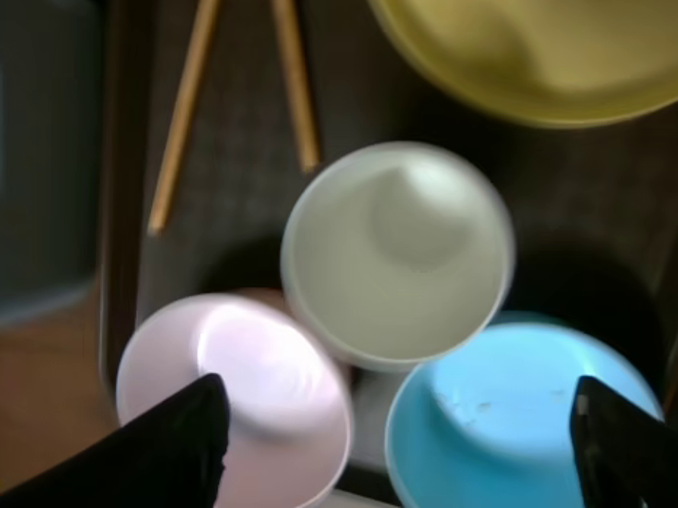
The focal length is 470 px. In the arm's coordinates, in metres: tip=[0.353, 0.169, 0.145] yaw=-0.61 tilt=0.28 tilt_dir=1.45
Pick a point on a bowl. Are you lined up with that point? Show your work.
Bowl: pixel (399, 238)
Going straight down, the gripper lands at: (433, 263)
Error right in the picture ≈ -0.017 m
Error up in the picture ≈ 0.012 m
Picture right, in the arm's axes = (cos(yaw), sin(yaw)) = (cos(-0.61), sin(-0.61)) = (0.820, -0.573)
Picture up, in the arm's axes = (-sin(yaw), cos(yaw)) = (0.573, 0.820)
Move = error right · picture right + error up · picture up = -0.017 · (0.820, -0.573) + 0.012 · (0.573, 0.820) = (-0.007, 0.020) m
Goal = tip + move = (0.353, 0.169) + (-0.007, 0.020) = (0.346, 0.189) m
Length of the move = √((-0.007)² + 0.020²) = 0.021 m
Lined up (within 0.02 m)? 0.021 ≥ 0.02, so no
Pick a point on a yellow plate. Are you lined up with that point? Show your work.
Yellow plate: pixel (558, 55)
Going straight down, the gripper lands at: (433, 263)
Error right in the picture ≈ 0.055 m
Error up in the picture ≈ 0.097 m
Picture right, in the arm's axes = (cos(yaw), sin(yaw)) = (cos(-0.61), sin(-0.61)) = (0.820, -0.573)
Picture up, in the arm's axes = (-sin(yaw), cos(yaw)) = (0.573, 0.820)
Move = error right · picture right + error up · picture up = 0.055 · (0.820, -0.573) + 0.097 · (0.573, 0.820) = (0.101, 0.048) m
Goal = tip + move = (0.353, 0.169) + (0.101, 0.048) = (0.454, 0.217) m
Length of the move = √(0.101² + 0.048²) = 0.112 m
Lined up (within 0.02 m)? 0.112 ≥ 0.02, so no
